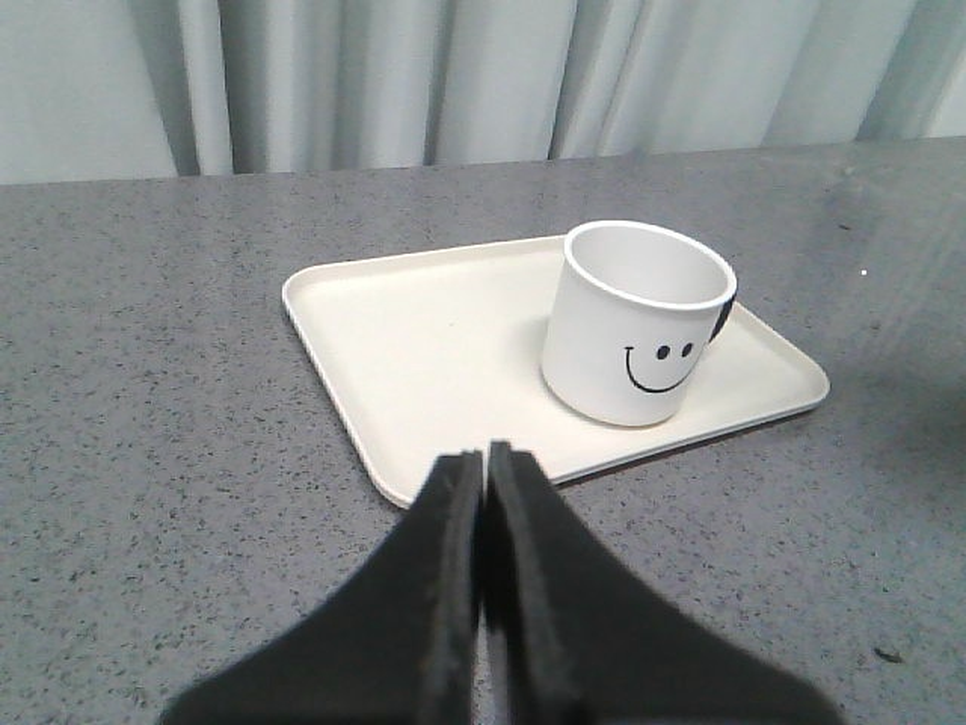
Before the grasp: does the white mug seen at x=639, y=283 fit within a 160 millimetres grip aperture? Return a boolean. true
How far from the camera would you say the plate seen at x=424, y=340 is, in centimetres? 45.5 centimetres
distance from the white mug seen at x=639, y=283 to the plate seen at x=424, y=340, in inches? 5.3 inches
